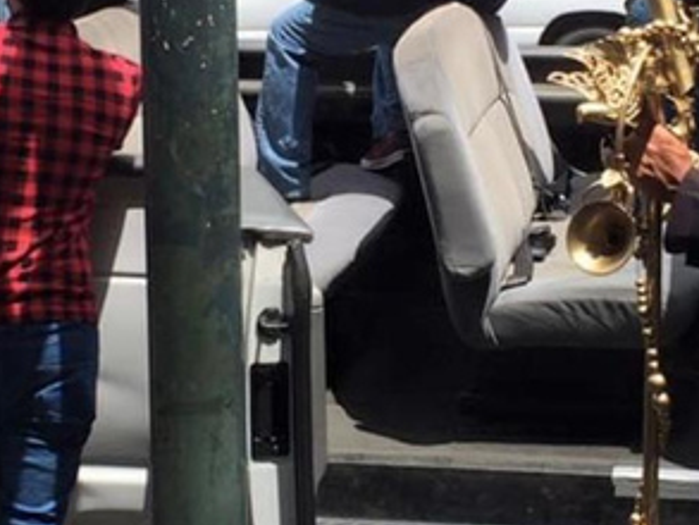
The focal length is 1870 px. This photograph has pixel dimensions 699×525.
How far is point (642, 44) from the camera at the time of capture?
3208mm

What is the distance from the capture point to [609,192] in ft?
10.5

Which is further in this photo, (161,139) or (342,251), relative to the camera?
(342,251)

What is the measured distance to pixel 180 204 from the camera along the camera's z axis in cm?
261

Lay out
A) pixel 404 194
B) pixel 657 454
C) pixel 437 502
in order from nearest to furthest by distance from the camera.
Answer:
pixel 657 454
pixel 437 502
pixel 404 194

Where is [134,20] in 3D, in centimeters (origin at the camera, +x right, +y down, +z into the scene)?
(-53, -60, 458)

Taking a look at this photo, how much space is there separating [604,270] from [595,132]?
2.82 meters

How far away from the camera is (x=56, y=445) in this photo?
385 centimetres

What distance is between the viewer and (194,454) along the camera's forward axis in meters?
2.67

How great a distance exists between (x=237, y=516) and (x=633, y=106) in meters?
1.00

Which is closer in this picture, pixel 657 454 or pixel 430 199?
pixel 657 454

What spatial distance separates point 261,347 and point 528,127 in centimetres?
186

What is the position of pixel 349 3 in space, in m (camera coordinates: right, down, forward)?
(0.00, -0.73, 5.22)

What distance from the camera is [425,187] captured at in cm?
430

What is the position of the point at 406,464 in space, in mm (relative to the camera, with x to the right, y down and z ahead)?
(130, 456, 4272)

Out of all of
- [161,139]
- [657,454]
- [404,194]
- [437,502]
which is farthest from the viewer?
[404,194]

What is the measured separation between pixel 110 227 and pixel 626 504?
1280 millimetres

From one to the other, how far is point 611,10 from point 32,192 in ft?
28.6

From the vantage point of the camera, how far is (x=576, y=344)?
172 inches

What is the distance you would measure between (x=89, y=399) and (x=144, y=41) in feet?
4.68

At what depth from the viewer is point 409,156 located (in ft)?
17.2

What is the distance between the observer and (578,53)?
3.56 metres

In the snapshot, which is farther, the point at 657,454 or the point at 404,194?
the point at 404,194
